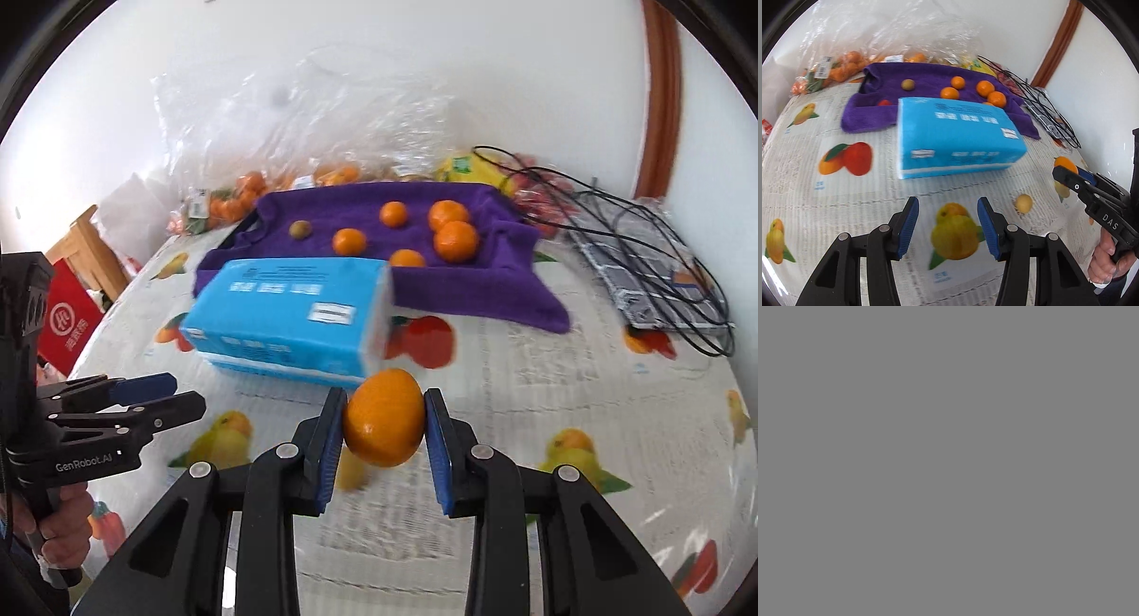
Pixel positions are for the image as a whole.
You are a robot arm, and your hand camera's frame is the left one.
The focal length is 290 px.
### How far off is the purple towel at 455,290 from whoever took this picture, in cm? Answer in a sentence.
From the lens, the purple towel at 455,290 is about 23.5 cm away.

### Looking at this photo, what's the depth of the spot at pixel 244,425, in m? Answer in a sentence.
Measured from the camera, the spot at pixel 244,425 is 0.192 m away.

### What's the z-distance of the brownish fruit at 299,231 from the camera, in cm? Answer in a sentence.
The brownish fruit at 299,231 lies at roughly 34.2 cm from the camera.

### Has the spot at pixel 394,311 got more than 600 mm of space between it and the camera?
no

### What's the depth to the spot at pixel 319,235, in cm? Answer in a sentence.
The spot at pixel 319,235 has a depth from the camera of 35.5 cm.

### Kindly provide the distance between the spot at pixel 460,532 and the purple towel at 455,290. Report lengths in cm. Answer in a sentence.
In the real scene, the spot at pixel 460,532 and the purple towel at 455,290 are separated by 18.0 cm, point to point.

